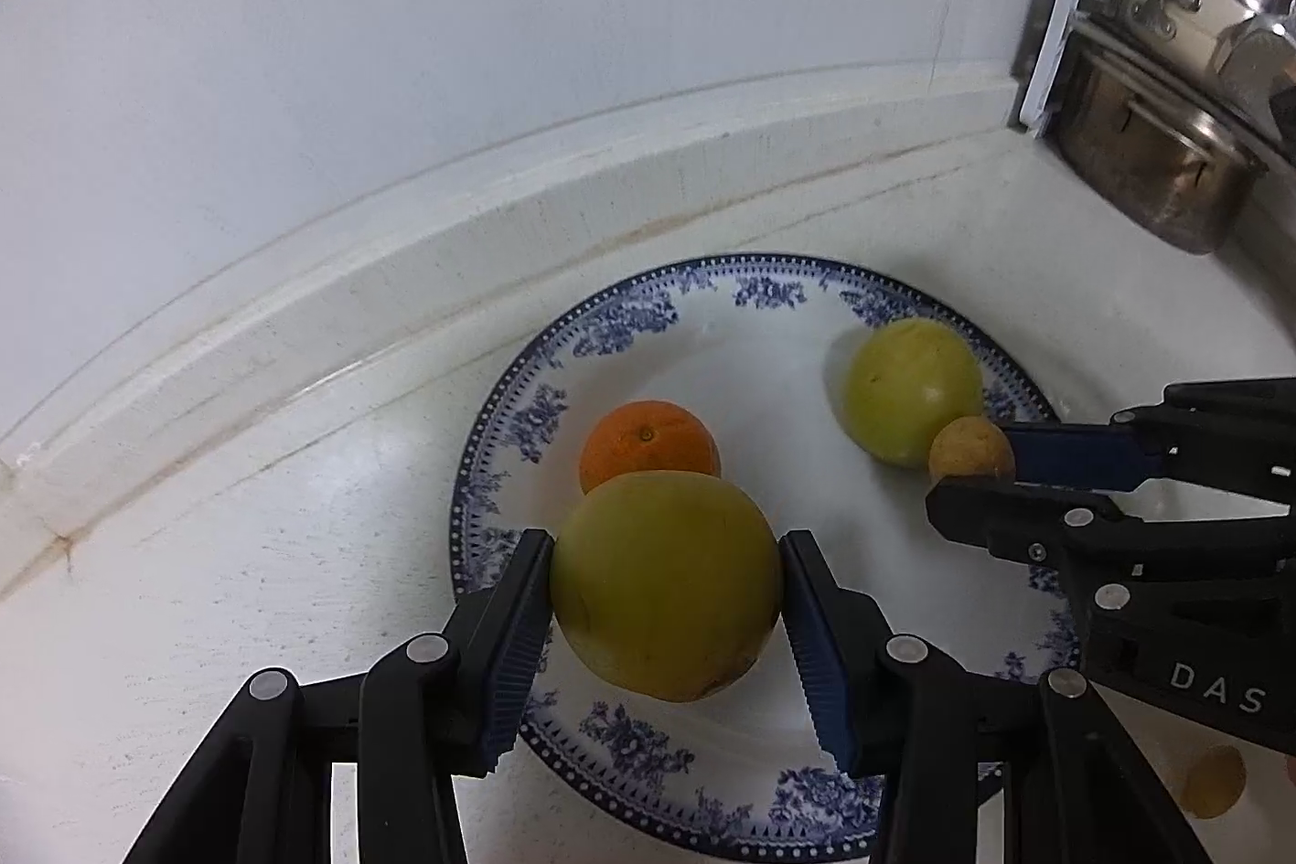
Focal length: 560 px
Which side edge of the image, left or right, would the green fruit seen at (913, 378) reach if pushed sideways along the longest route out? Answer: left
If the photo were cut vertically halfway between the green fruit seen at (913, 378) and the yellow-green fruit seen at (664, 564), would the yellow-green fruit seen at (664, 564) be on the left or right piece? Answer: left
